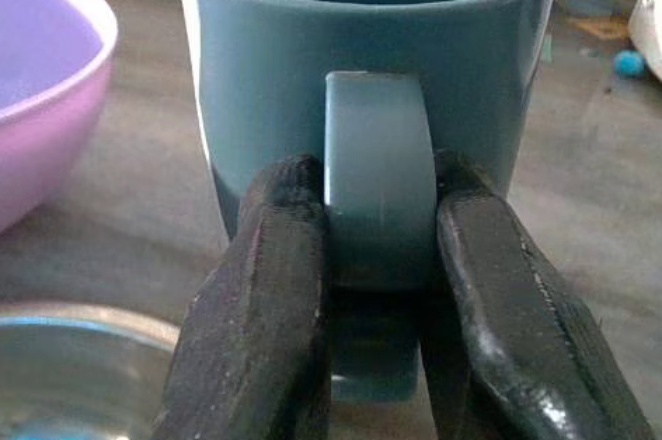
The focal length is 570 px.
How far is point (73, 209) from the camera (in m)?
0.19
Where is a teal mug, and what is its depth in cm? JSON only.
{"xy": [365, 42], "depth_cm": 8.8}
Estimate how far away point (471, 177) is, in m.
0.09
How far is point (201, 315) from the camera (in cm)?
6.1
